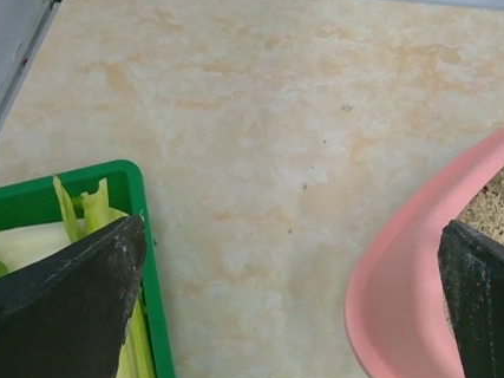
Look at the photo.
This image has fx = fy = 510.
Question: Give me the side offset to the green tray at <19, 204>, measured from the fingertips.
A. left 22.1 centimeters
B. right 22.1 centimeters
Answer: A.

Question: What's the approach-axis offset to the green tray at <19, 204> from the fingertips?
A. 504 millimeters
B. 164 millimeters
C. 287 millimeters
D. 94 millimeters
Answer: B.

